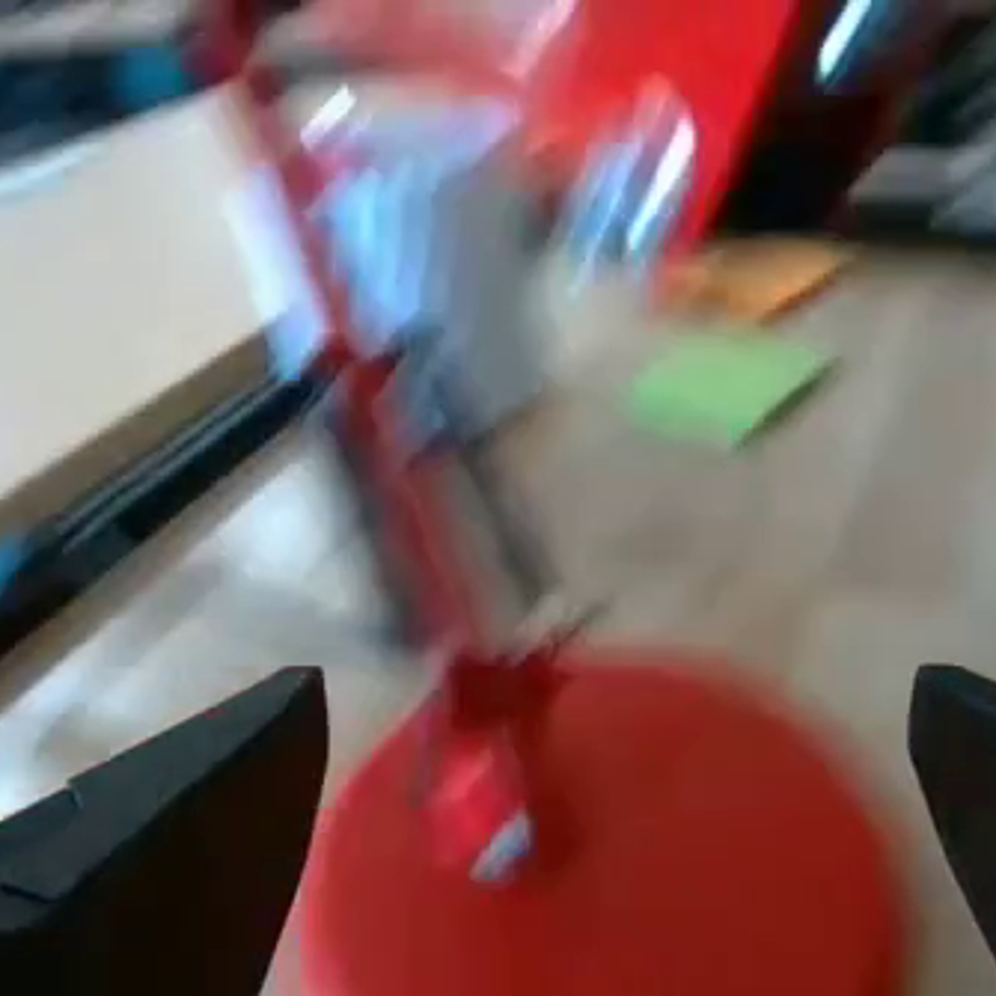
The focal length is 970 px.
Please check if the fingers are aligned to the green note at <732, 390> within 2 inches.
no

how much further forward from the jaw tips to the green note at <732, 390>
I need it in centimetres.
34.9

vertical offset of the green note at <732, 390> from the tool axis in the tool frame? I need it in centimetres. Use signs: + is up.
-3.1

